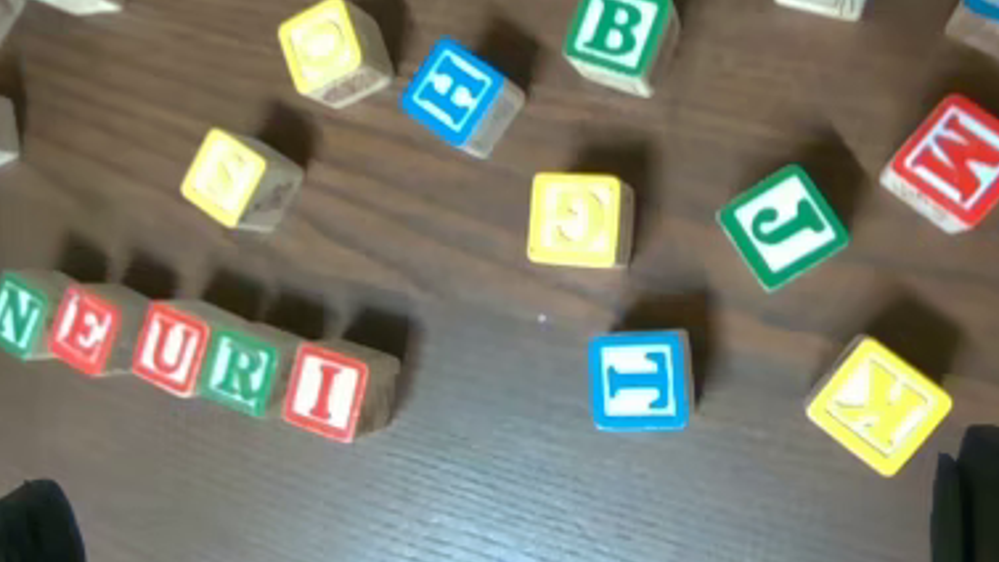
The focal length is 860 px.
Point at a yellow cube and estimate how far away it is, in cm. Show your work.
Position in the image: (878, 409)
Opposite edges: (848, 446), (908, 366)
Apparent span = sqrt((908 - 848)^2 + (446 - 366)^2) = 100 px
Actual span ≈ 3.0 cm
Depth = focal length * actual span / apparent span = 860 * 3.0 / 100 = 25.8 cm
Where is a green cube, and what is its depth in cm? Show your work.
Position in the image: (785, 226)
Opposite edges: (743, 254), (825, 199)
Apparent span = sqrt((825 - 743)^2 + (254 - 199)^2) = 99 px
Actual span ≈ 3.0 cm
Depth = focal length * actual span / apparent span = 860 * 3.0 / 99 = 26.1 cm
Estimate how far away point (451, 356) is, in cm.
33.2
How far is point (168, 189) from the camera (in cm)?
38.2
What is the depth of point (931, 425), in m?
0.249
